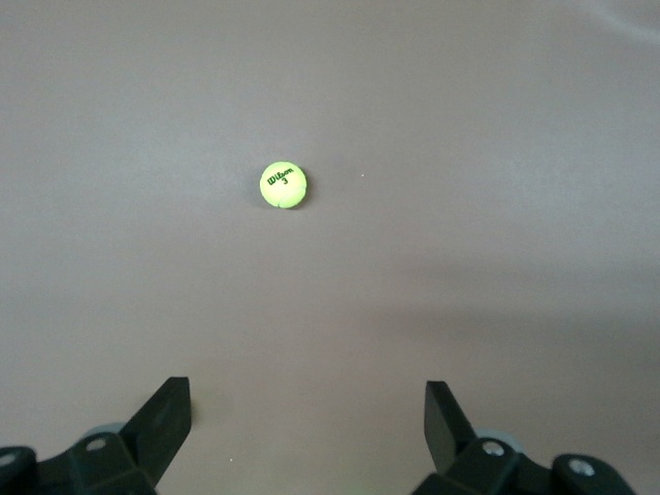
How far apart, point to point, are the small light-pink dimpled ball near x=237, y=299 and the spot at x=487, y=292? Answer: I can't tell, because I don't see any small light-pink dimpled ball.
How far back from the lens is the spot at x=51, y=375? Answer: The distance from the camera to the spot at x=51, y=375 is 67.7cm.
At which pixel can you see a ball, and how far away, in cm? Answer: x=283, y=185, 58.1cm
I want to know how far the spot at x=142, y=124 is from the camera. Answer: The scene depth at the spot at x=142, y=124 is 62.7cm.
